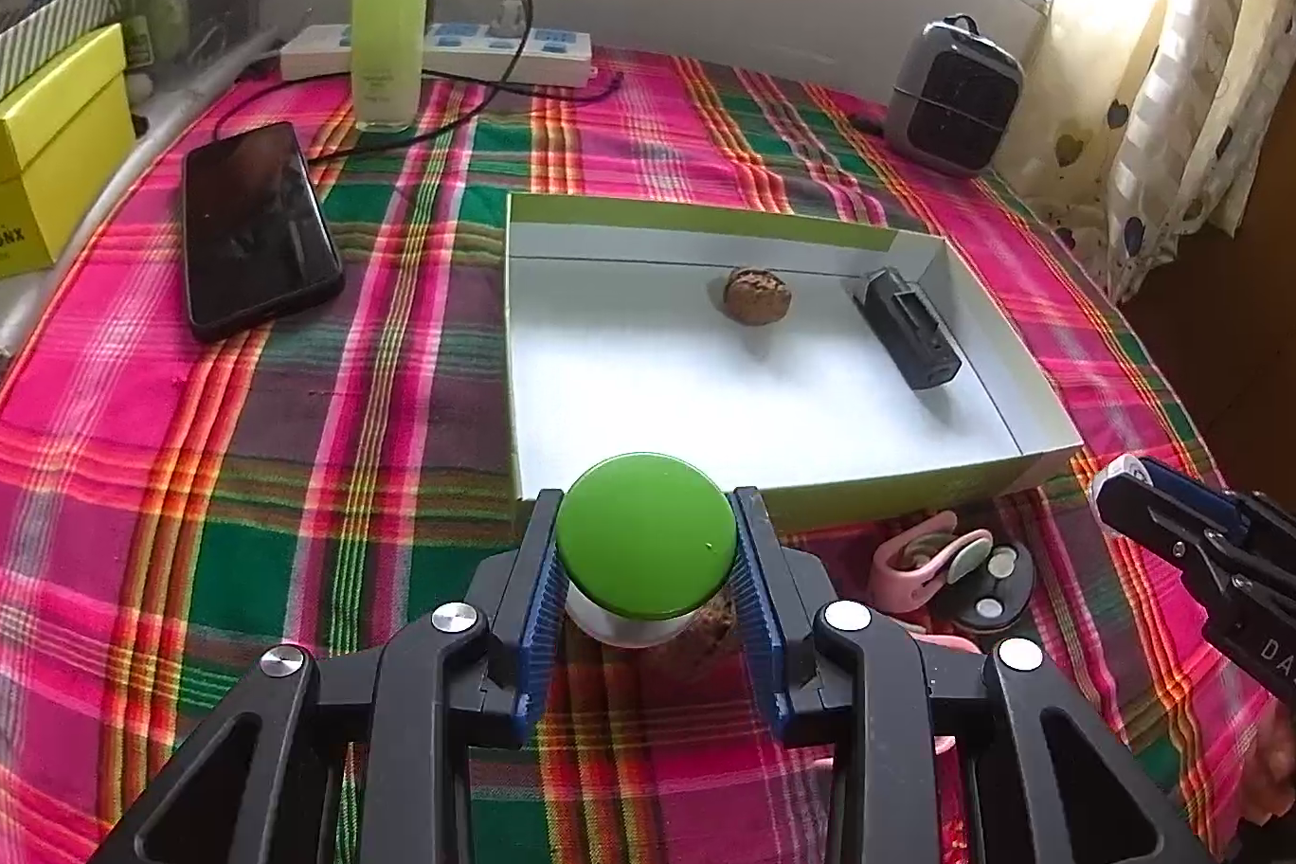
For someone facing the lens head-on, which arm, right or left, could reach the open shallow box @ (979, 364) without crossing their body? -> left
Suppose a laser rangefinder on the camera measures both. Which reflection returns later, the domed green lid or the walnut? -> the walnut
If the white power strip and the black phone were lined up directly in front of the lens without changing how far each is from it, which would be at least partly hidden, the white power strip or the black phone? -> the white power strip
From which side of the photo should a sideways-moving cover start so that the white power strip stays visible longer than the walnut, right or left? -> right
From the camera's viewpoint, would 'go left of the walnut' be a good hint for finding the white power strip? -> yes
Sorting items by how far they are from the camera, farthest first, does the walnut come after the domed green lid? -> no
